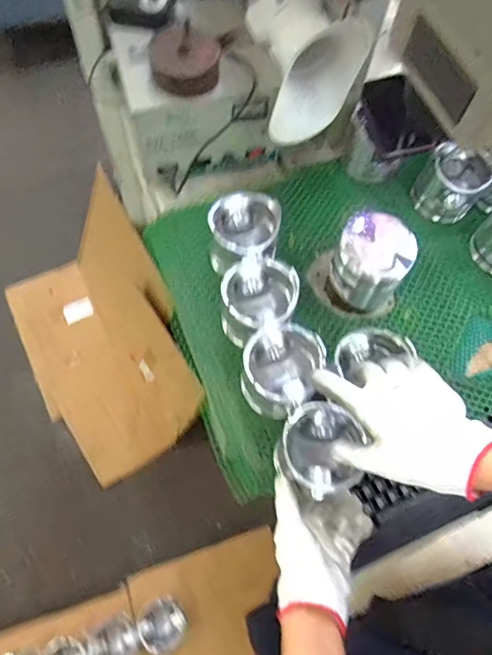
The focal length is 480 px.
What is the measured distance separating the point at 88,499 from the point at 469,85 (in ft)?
4.267

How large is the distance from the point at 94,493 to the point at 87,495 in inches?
0.77

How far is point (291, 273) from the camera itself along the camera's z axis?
1.886 feet

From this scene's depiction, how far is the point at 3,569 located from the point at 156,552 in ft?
1.273

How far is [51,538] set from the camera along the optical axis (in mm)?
1260

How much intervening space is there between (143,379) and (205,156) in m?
0.772

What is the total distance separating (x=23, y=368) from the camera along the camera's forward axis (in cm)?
140.0

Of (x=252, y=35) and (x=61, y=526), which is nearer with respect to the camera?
(x=252, y=35)

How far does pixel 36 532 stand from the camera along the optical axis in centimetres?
126.2

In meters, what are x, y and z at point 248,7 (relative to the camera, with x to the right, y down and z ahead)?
(0.003, -0.436, 0.649)

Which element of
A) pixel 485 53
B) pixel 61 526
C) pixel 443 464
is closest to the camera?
pixel 485 53

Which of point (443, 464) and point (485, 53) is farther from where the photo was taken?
point (443, 464)

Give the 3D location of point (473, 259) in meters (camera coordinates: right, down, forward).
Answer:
(0.338, -0.101, 0.709)

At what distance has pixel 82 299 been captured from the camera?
148.4cm

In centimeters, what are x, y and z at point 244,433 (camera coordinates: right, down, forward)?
(-0.2, 13.0, 58.4)

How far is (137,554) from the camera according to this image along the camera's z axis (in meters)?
1.255

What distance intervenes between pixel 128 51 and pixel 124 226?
71.4cm

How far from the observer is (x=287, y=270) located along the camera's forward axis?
577mm

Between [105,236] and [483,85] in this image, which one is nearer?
[483,85]

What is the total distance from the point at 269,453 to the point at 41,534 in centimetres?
97.8

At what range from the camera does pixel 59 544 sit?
125.8 cm

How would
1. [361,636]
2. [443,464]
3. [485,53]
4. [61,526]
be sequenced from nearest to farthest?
1. [485,53]
2. [443,464]
3. [361,636]
4. [61,526]

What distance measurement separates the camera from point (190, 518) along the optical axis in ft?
4.111
